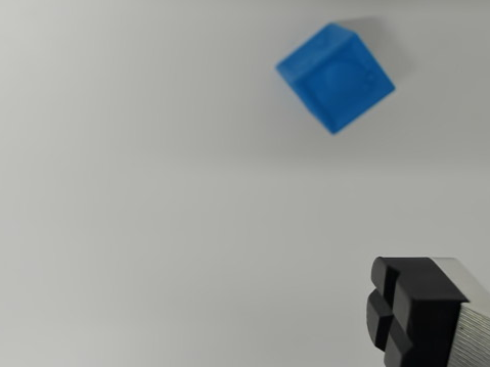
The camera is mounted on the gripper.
Edge to edge, the blue cube spans 5.5 centimeters.
From the lens, the blue cube is about 36.6 centimeters away.
